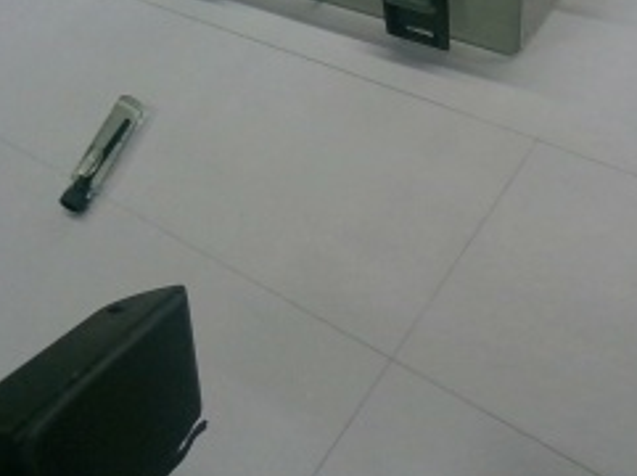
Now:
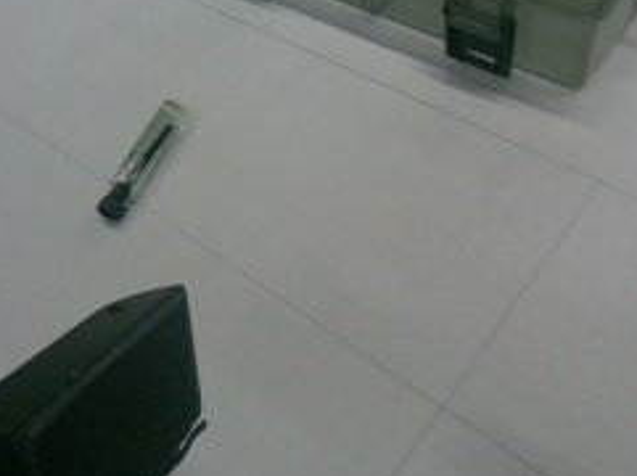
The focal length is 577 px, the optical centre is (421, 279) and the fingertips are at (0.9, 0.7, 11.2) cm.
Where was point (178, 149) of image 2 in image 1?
[136, 141]
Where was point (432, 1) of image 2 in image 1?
out of view
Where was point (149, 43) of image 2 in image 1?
[104, 45]
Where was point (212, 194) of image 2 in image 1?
[170, 180]
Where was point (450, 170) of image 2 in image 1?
[395, 141]
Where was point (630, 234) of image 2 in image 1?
[568, 185]
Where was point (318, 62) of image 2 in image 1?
[268, 50]
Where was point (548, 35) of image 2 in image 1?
[480, 4]
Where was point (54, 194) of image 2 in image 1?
[17, 191]
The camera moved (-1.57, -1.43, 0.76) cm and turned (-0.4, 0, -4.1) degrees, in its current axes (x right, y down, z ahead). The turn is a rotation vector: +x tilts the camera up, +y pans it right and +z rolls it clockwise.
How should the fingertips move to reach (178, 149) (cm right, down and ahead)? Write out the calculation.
Same point in image 1: (136, 141)
Lens distortion: small
Without the rotation = (136, 141) rotated by (0.4, 0, 4.1) degrees = (146, 117)
Shift in x = 146 - 178 = -32 px
Pixels from centre = 146 - 421 = -275 px
Depth = (focal length · move right - pixels from centre · move ahead) / shift = (577 · (-1.57) - (-275) · 0.76) / (-32) = (-905.89 - (-209)) / (-32) = -696.89 / (-32) = 21.8 cm
Right of the camera = (x - centre x) · depth / focal length = (178 - 421) · 21.8 / 577 = -9.2 cm
Down from the camera = (y - centre y) · depth / focal length = (149 - 279) · 21.8 / 577 = -4.9 cm
Offset = (right, down, depth) - fingertips = (-9.2, -4.9, 21.8) - (0.9, 0.7, 11.2) = (-10.1, -5.6, 10.6) cm
Would closing now pinch that exact spot? no
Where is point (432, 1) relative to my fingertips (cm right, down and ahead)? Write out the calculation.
Same point in image 1: out of view, so can't triangulate
Depth by eye ≈ 21.5 cm
Right of the camera = (x - centre x) · depth / focal length = (432 - 421) · 21.5 / 577 = 0.4 cm
Down from the camera = (y - centre y) · depth / focal length = (1 - 279) · 21.5 / 577 = -10.4 cm
Offset = (right, down, depth) - fingertips = (0.4, -10.4, 21.5) - (0.9, 0.7, 11.2) = (-0.5, -11.1, 10.3) cm
Would closing now pinch that exact spot? no
